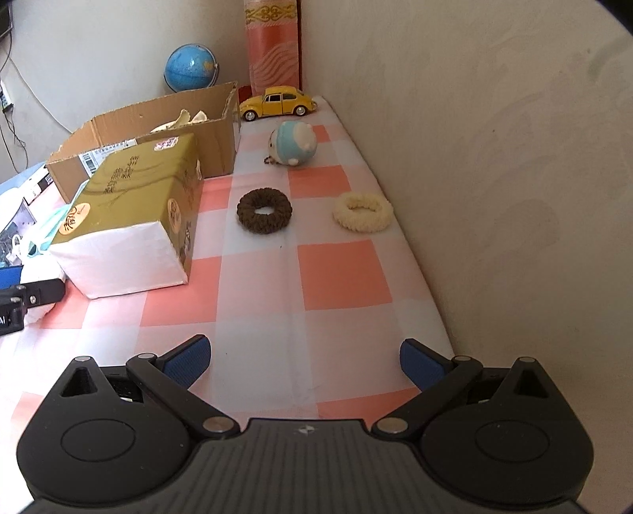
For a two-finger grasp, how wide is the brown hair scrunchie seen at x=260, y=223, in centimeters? around 4.2 centimeters
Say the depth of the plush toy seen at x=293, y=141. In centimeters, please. around 26.2 centimeters
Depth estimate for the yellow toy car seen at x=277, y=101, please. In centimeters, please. around 38.0 centimeters
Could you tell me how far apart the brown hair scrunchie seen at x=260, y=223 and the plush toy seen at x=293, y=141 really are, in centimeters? around 10.2 centimeters
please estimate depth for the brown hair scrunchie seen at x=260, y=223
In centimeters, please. around 21.5 centimeters
